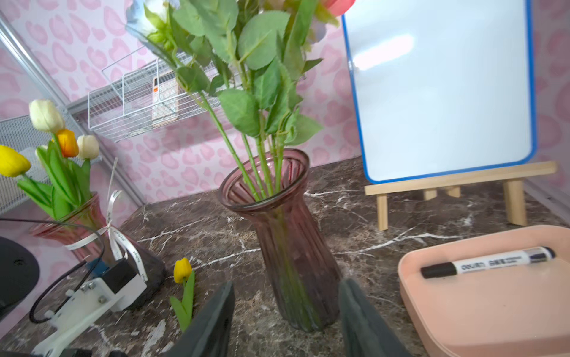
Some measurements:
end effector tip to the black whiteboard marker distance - 28.1 cm
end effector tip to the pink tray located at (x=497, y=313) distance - 28.6 cm
